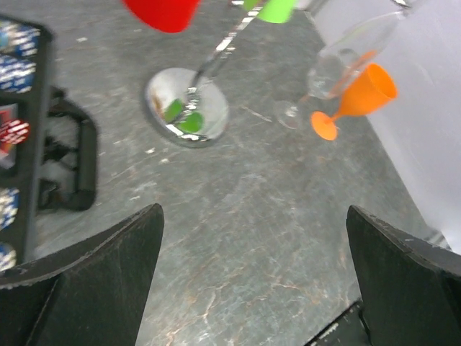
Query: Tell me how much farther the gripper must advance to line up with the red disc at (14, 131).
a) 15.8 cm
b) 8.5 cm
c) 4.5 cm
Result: a
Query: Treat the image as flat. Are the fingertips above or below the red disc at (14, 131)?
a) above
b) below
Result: b
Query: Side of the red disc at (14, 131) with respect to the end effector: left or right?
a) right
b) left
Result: b
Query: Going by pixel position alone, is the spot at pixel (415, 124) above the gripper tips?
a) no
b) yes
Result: b
